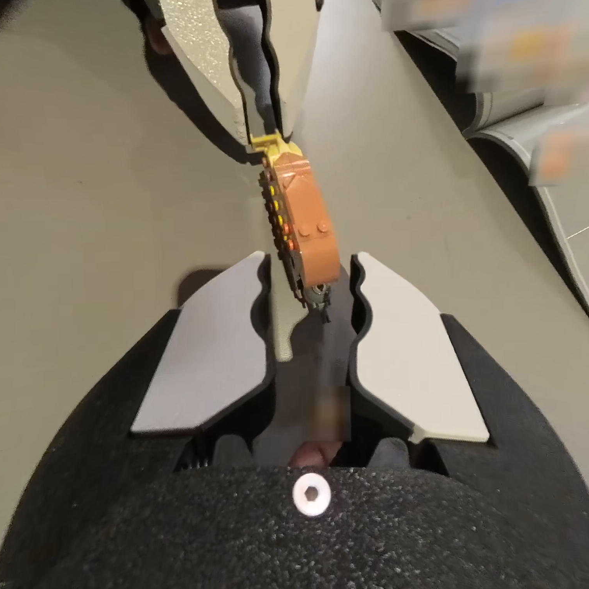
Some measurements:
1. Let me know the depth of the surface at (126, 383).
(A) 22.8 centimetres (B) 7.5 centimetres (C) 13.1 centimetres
(B)
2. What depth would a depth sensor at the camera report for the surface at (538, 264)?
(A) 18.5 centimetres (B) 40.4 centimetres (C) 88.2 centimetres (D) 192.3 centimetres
(A)
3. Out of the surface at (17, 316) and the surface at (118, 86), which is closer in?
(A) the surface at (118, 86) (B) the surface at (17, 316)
(B)
